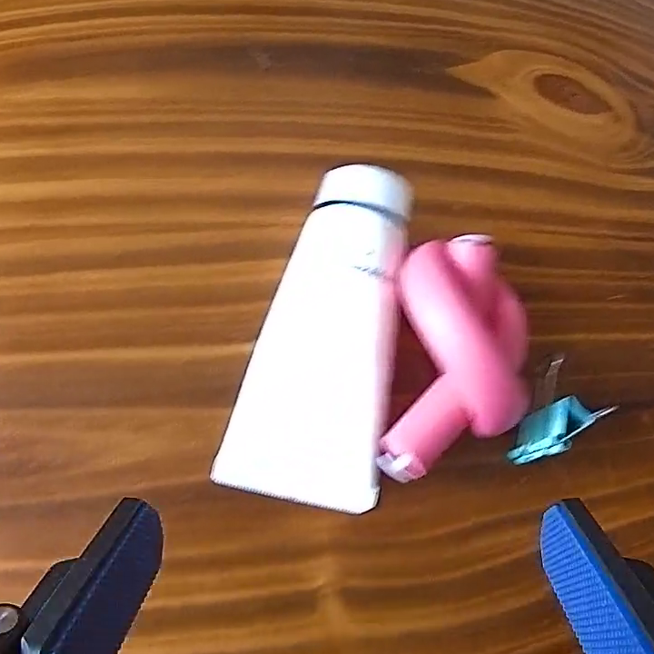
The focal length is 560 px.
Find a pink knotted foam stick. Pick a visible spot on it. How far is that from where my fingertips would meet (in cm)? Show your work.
Where the fingertips would meet: at (349, 498), depth ≈ 13.1 cm
Pink knotted foam stick: at (464, 313), depth ≈ 14.8 cm
Forward = object depth - fingertip depth = 14.8 - 13.1 = 1.7 cm
Right of the fingertips ≈ 3.1 cm
Down from the fingertips ≈ -4.5 cm
Total distance = sqrt(forward^2 + right^2 + down^2) = sqrt(1.7^2 + 3.1^2 + (-4.5)^2) = 5.7 cm
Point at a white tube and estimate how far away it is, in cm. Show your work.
Location: (302, 436)
Edge pixels: (291, 499), (362, 165)
Size in pixels = sqrt((362 - 291)^2 + (499 - 165)^2) = 341 px
True size ≈ 10.1 cm
Depth = focal length * true size / size in pixels = 560 * 10.1 / 341 = 16.6 cm
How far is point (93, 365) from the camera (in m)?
0.156
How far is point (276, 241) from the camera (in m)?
0.182
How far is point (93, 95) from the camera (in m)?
0.184
